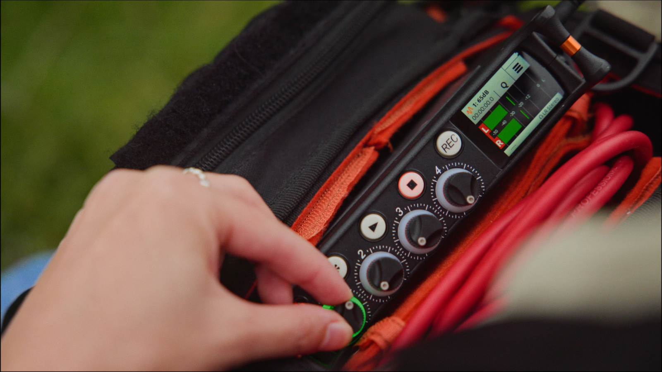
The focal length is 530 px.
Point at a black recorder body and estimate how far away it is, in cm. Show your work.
Location: (454, 162)
Edge pixels: (329, 308), (568, 35)
Span in the image = √((568 − 329)² + (308 − 35)²) = 363 px
True span ≈ 14.0 cm
Depth = focal length × true span / span in the image = 530 × 14.0 / 363 = 20.4 cm
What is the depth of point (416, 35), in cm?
28.5
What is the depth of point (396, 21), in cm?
29.0
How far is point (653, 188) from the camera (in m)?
0.210
